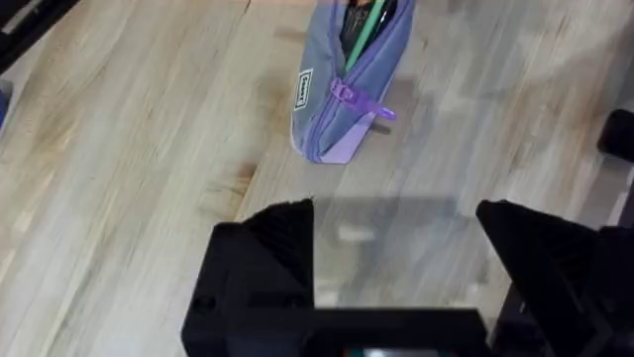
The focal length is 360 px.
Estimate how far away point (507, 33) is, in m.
0.389
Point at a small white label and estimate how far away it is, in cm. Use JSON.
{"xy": [304, 78], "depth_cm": 35.4}
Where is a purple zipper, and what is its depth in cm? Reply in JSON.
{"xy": [318, 128], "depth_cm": 32.0}
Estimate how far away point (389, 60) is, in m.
0.314
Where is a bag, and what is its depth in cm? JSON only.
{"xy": [338, 107], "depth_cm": 31.2}
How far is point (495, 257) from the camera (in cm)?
36.2
